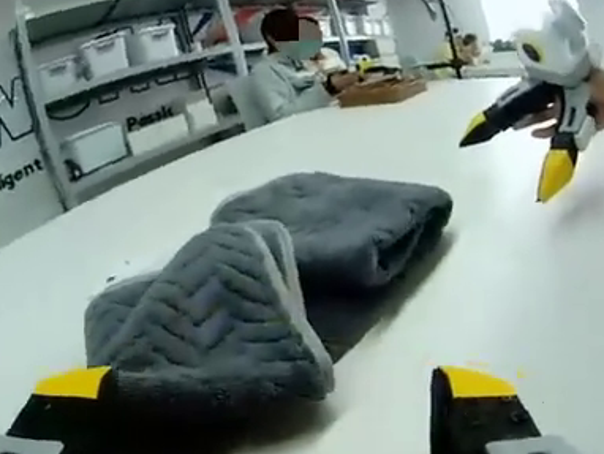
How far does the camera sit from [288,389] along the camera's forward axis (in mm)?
142

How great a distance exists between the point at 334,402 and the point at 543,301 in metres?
0.186

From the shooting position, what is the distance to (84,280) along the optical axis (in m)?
0.407

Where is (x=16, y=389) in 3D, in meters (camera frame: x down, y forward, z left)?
(0.150, 0.191, 0.252)

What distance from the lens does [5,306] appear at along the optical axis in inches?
14.03

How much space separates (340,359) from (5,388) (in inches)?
12.02

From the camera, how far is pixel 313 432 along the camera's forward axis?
16.1cm

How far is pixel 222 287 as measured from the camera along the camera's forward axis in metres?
0.163

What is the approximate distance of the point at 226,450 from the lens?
0.152m

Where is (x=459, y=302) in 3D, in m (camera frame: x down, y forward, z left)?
(0.061, 0.246, -0.129)

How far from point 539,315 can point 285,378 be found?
0.657 feet

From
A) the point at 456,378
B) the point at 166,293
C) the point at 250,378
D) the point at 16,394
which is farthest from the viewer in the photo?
the point at 16,394

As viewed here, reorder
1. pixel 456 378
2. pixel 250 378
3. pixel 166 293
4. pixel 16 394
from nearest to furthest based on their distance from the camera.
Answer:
pixel 456 378
pixel 250 378
pixel 166 293
pixel 16 394

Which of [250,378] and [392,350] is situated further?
[392,350]

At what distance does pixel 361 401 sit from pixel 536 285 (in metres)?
0.187

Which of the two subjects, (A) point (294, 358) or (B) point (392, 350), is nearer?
(A) point (294, 358)

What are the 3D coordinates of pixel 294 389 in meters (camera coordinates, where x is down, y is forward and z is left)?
(0.076, 0.143, 0.002)

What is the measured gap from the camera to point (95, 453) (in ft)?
0.191

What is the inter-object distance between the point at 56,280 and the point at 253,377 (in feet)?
1.531

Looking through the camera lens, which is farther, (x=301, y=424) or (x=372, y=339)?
(x=372, y=339)

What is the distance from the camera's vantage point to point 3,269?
1.766ft

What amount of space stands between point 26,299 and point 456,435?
1.799 feet

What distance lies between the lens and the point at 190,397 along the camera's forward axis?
12.9 centimetres
